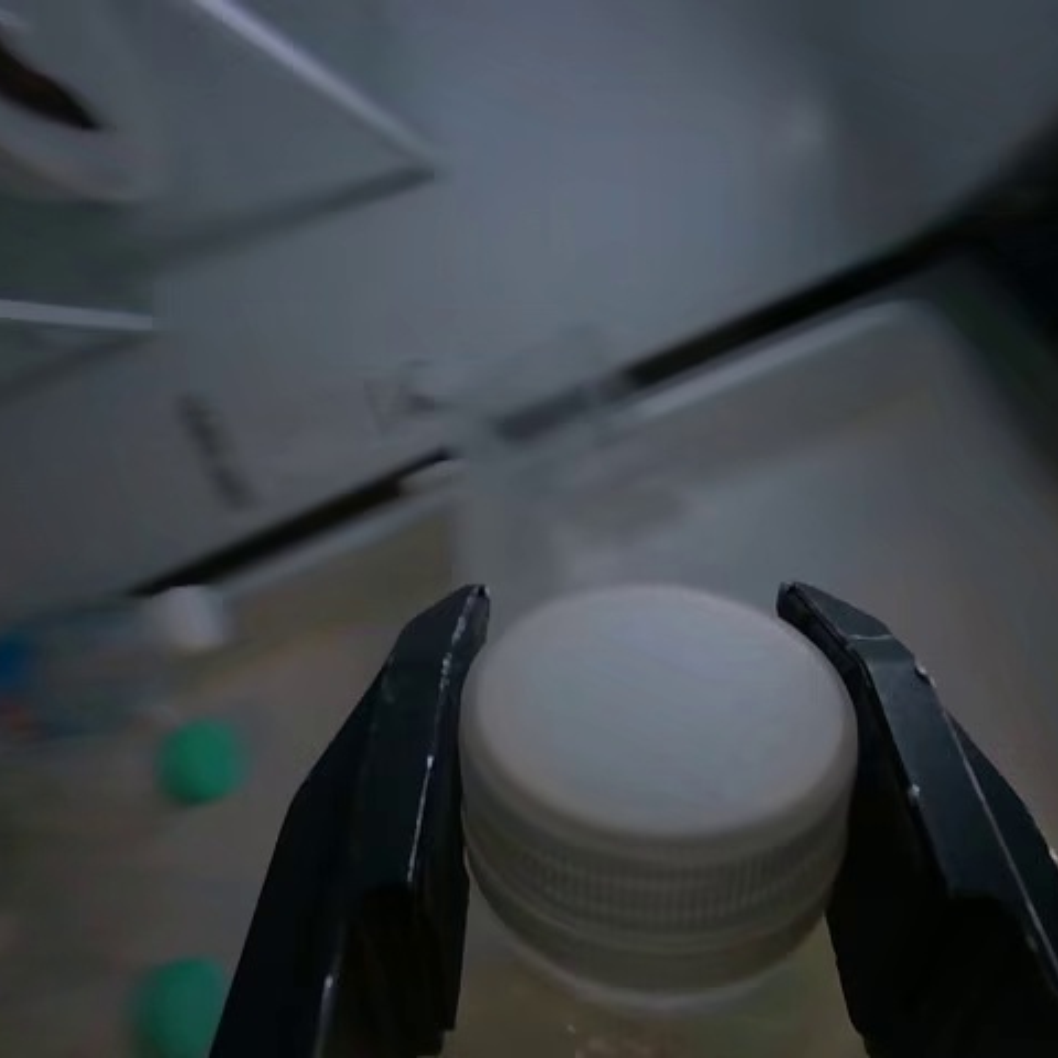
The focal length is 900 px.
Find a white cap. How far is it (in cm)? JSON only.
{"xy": [660, 743], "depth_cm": 7.3}
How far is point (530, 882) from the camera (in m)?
0.074
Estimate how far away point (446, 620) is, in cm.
9.0
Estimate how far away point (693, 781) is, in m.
0.070
